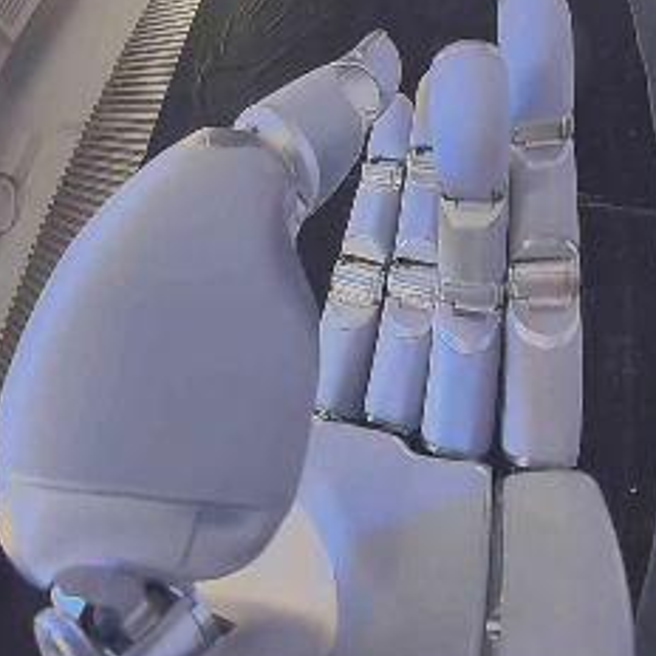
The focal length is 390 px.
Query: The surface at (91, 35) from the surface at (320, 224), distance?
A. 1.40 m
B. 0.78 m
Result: A
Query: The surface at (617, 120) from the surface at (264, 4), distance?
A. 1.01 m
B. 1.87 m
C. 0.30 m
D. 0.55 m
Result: A
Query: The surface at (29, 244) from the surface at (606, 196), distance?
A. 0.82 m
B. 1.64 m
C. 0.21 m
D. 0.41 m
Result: B
